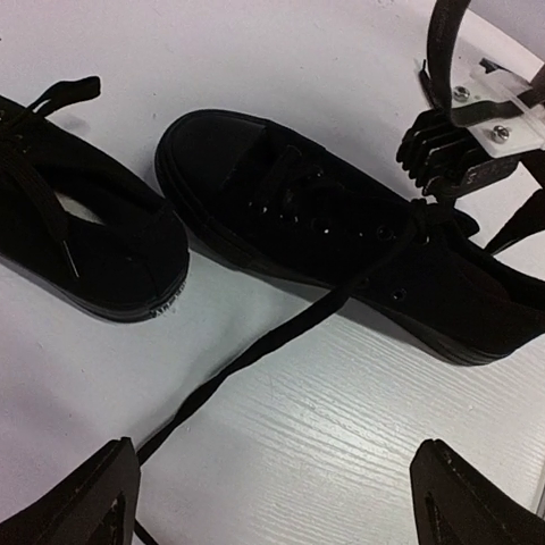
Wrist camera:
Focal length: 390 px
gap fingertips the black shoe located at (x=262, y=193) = 128 mm
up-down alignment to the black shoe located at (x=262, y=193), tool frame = up: 39 mm
